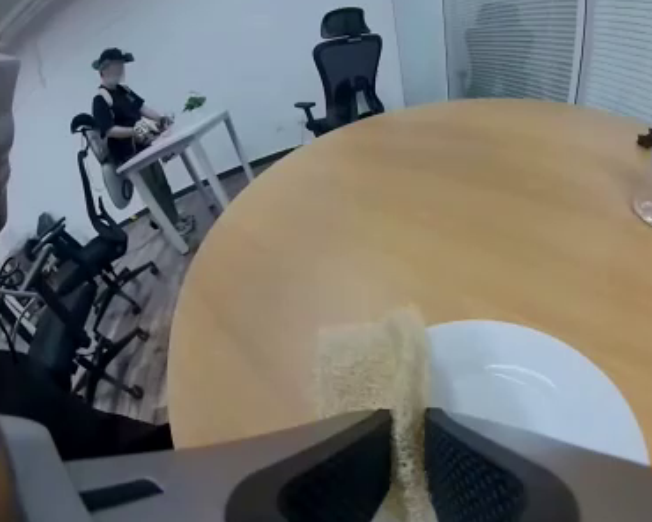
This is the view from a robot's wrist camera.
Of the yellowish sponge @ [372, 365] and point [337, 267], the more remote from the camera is point [337, 267].
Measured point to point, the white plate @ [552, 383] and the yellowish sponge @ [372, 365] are 9.5 cm apart.
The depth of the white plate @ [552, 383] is 9.3 cm.
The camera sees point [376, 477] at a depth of 8.8 cm.
